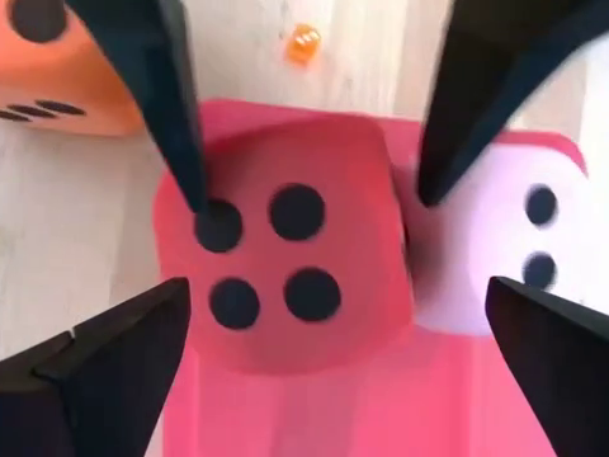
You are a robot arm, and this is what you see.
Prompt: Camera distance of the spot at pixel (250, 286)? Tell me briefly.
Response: Around 11.9 centimetres.

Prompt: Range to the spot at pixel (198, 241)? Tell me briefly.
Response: Looks like 12.0 centimetres.

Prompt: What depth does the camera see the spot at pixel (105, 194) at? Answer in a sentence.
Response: It's 20.6 centimetres away.

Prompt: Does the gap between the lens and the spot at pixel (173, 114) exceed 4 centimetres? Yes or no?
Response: Yes

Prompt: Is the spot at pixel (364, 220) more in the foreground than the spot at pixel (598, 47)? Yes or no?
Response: Yes

